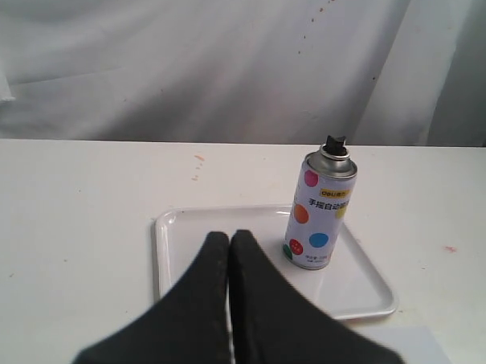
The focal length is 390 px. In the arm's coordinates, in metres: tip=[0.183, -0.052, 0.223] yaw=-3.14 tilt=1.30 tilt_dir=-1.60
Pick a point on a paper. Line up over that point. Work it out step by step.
Paper: at (422, 348)
Where the gripper would land: below the image
Gap right in the image ≈ 0.229 m
Gap up in the image ≈ 0.144 m
Image right, in the arm's axes = (cos(yaw), sin(yaw)) = (cos(-3.14), sin(-3.14)) = (-1.000, -0.002)
Image up, in the arm's axes = (-sin(yaw), cos(yaw)) = (0.002, -1.000)
Move = gap right × image right + gap up × image up = 0.229 × (-1.000, -0.002) + 0.144 × (0.002, -1.000) = (-0.229, -0.144) m
Target = tip + move = (0.183, -0.052) + (-0.229, -0.144) = (-0.046, -0.196) m
Distance to move = √((-0.229)² + (-0.144)²) = 0.271 m
Lined up already (within 0.02 m)? 0.271 ≥ 0.02, so no
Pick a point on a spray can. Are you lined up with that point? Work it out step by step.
Spray can: at (319, 216)
Where the gripper would land: below the image
Gap right in the image ≈ 0.125 m
Gap up in the image ≈ 0.252 m
Image right, in the arm's axes = (cos(yaw), sin(yaw)) = (cos(-3.14), sin(-3.14)) = (-1.000, -0.002)
Image up, in the arm's axes = (-sin(yaw), cos(yaw)) = (0.002, -1.000)
Move = gap right × image right + gap up × image up = 0.125 × (-1.000, -0.002) + 0.252 × (0.002, -1.000) = (-0.124, -0.252) m
Target = tip + move = (0.183, -0.052) + (-0.124, -0.252) = (0.059, -0.304) m
Distance to move = √((-0.124)² + (-0.252)²) = 0.281 m
Lined up (within 0.02 m)? 0.281 ≥ 0.02, so no
